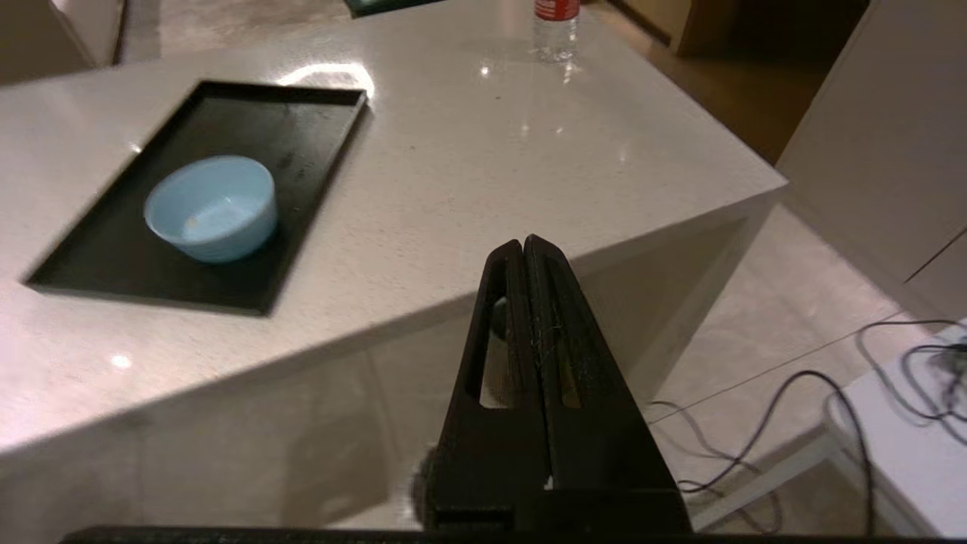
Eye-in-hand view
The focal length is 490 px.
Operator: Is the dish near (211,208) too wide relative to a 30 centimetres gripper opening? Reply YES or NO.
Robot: NO.
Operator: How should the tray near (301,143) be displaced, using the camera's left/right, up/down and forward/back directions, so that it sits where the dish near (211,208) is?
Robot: Left: 7.2 centimetres, down: 9.0 centimetres and back: 7.3 centimetres.
